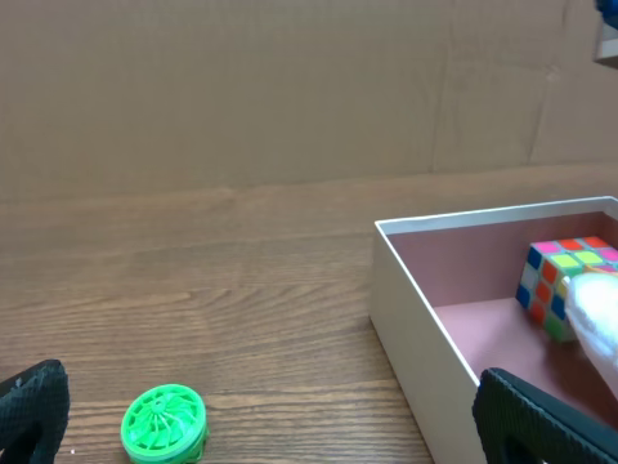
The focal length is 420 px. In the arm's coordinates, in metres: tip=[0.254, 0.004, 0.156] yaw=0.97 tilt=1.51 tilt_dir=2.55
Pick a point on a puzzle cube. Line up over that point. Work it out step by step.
Puzzle cube: at (560, 258)
Spot straight below the gripper: below the image
Error right in the image ~ 0.209 m
Error up in the image ~ 0.196 m
Image right, in the arm's axes = (cos(yaw), sin(yaw)) = (cos(0.97), sin(0.97)) = (0.565, 0.825)
Image up, in the arm's axes = (-sin(yaw), cos(yaw)) = (-0.825, 0.565)
Move = error right * image right + error up * image up = 0.209 * (0.565, 0.825) + 0.196 * (-0.825, 0.565) = (-0.044, 0.283) m
Goal = tip + move = (0.254, 0.004) + (-0.044, 0.283) = (0.210, 0.287) m
Distance to move = sqrt((-0.044)**2 + 0.283**2) = 0.286 m
Lined up already (within 0.02 m)? 0.286 >= 0.02, so no
